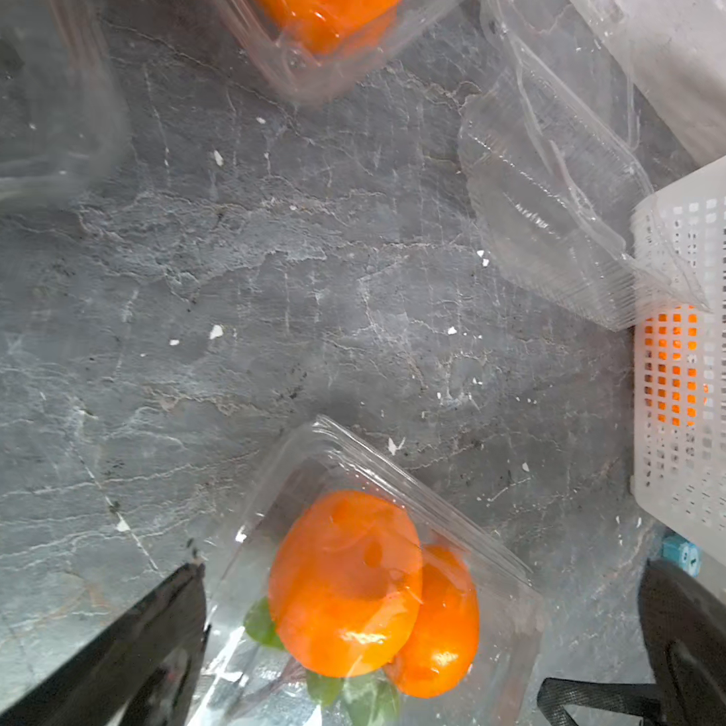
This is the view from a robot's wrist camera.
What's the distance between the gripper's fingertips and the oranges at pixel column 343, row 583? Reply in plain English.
Something like 7.6 cm.
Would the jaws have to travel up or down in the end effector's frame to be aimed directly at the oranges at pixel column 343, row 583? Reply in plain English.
Go down.
